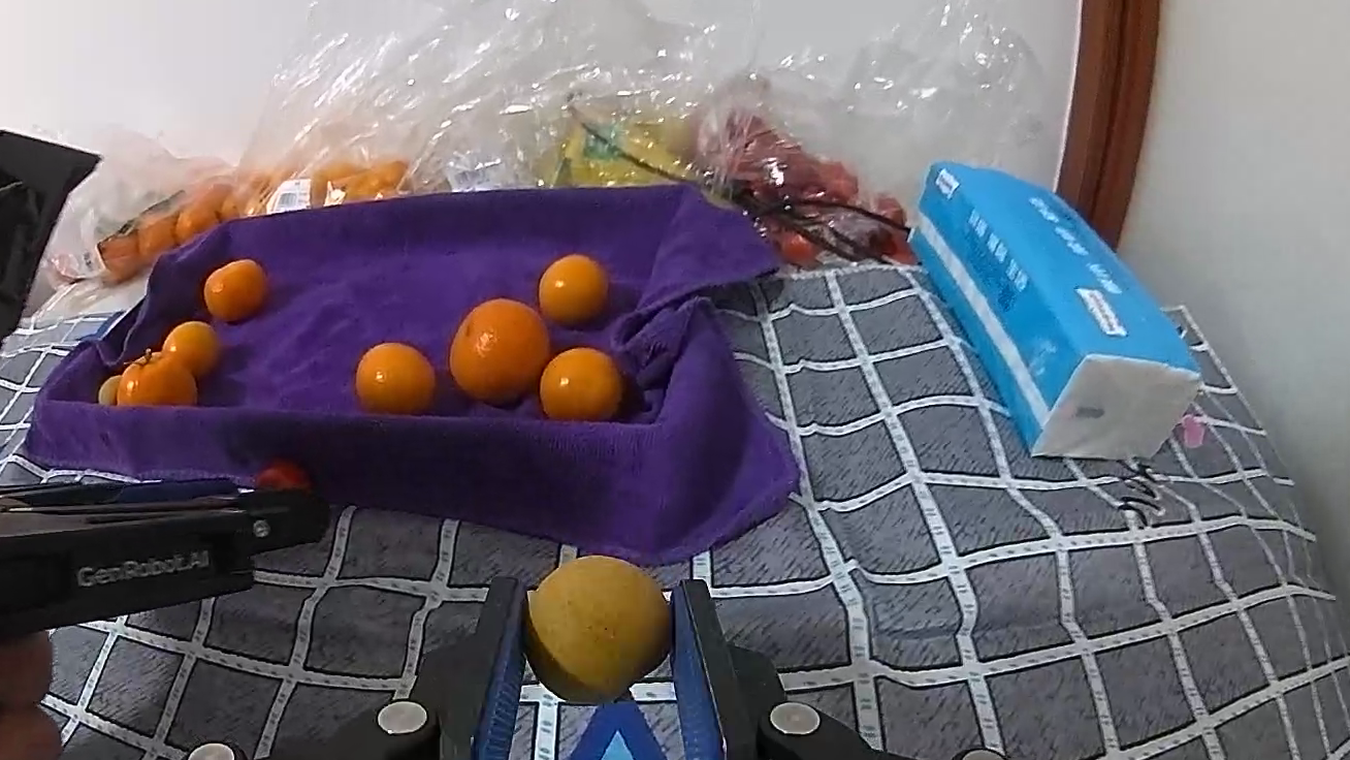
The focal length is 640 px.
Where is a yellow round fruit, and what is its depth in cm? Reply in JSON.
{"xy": [600, 621], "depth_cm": 10.6}
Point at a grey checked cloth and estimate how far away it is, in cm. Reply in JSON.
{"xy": [1128, 630], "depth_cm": 14.7}
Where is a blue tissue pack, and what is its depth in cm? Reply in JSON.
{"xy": [1093, 370], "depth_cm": 17.6}
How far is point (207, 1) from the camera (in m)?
0.39
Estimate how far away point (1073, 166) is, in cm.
40.4
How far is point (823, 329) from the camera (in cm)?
28.3
